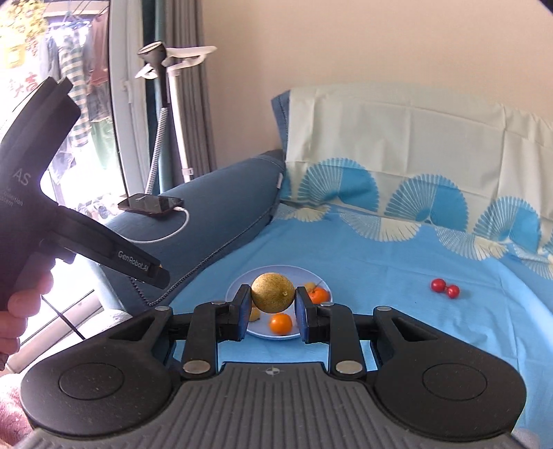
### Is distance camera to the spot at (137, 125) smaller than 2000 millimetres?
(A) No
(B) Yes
B

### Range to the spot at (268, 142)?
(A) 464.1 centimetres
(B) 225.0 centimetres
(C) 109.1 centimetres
C

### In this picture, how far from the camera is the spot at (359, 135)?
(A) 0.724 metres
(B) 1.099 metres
A

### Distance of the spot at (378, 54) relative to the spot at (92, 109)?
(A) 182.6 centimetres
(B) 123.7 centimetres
A

